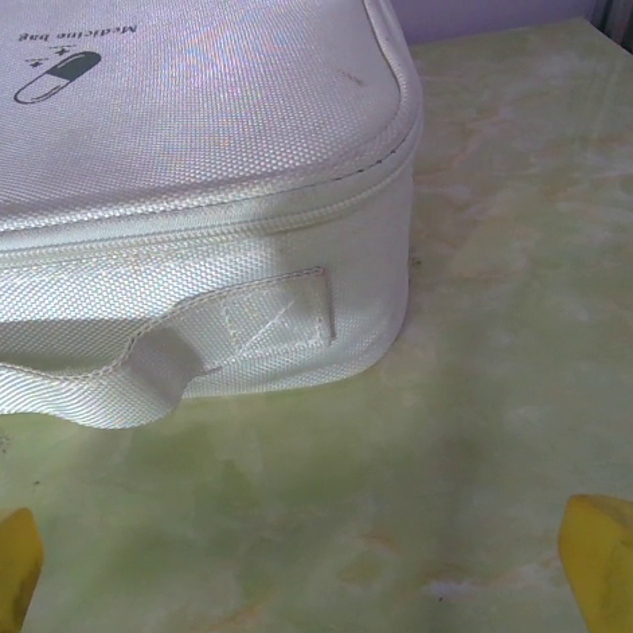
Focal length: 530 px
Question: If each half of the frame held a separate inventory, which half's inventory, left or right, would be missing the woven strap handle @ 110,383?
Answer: Right.

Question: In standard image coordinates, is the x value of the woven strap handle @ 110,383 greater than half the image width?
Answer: No.

